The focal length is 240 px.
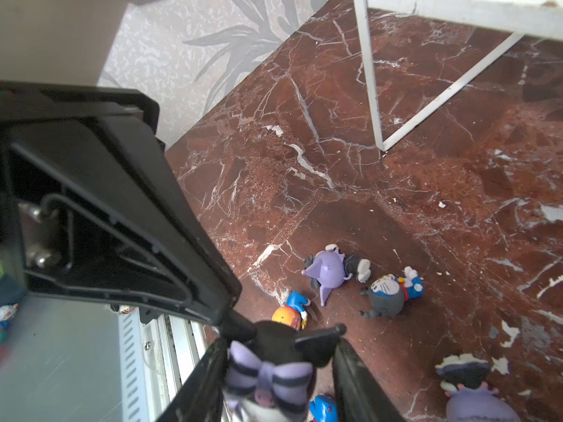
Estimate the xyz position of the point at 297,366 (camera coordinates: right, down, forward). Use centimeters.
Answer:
(0.6, 5.3, 8.6)

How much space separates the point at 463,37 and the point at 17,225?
469 millimetres

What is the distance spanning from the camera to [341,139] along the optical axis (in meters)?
0.335

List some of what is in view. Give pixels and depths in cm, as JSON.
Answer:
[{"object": "black-headed plastic toy", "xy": [273, 368], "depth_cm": 8.6}]

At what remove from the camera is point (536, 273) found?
7.35 inches

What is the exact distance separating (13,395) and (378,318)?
1.955ft

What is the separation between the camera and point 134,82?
20.04 inches

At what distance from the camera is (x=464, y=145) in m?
0.257

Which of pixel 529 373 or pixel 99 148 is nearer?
pixel 99 148

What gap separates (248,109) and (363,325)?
416 mm

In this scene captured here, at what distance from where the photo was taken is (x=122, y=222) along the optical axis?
7.3cm

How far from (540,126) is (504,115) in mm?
31

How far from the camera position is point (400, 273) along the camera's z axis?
0.227m

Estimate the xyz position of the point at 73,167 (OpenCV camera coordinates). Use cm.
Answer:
(-6.1, -1.2, 6.9)

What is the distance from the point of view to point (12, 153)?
64 millimetres

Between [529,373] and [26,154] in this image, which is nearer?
[26,154]

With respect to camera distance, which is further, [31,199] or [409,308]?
[409,308]

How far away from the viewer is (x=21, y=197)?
7.0cm
